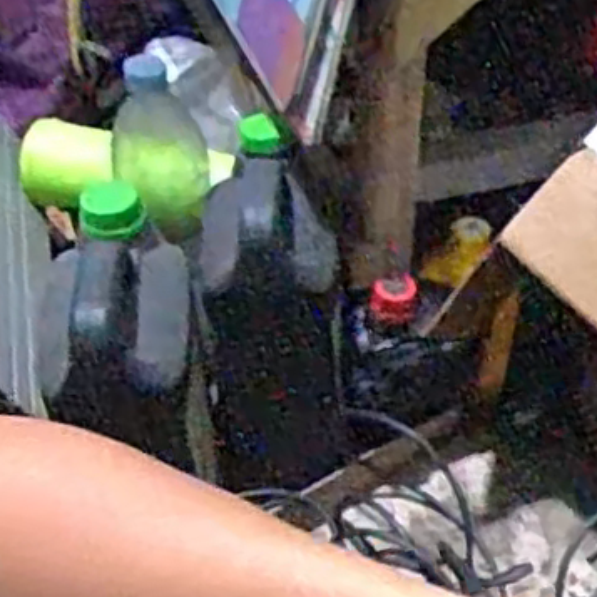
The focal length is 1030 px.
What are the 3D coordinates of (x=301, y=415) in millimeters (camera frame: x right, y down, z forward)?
(5, 114, 993)

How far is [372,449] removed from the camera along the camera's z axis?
3.289ft

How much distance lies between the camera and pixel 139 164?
3.189 feet

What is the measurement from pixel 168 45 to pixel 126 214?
1.308 feet

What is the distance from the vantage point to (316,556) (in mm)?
328

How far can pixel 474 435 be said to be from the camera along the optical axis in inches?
38.75

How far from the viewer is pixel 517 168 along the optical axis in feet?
3.369

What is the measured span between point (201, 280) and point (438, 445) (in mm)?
285

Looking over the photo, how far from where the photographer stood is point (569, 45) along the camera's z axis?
92.7 cm

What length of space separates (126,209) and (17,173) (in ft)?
0.888

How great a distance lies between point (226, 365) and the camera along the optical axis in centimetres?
96.2

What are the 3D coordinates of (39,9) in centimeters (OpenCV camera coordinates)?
(-28.4, -32.0, 123.0)

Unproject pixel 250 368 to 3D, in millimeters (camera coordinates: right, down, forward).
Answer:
(-43, 67, 966)

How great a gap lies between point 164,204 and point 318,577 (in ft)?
2.284

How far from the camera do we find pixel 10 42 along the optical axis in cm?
126.4

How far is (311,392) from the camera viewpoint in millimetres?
981
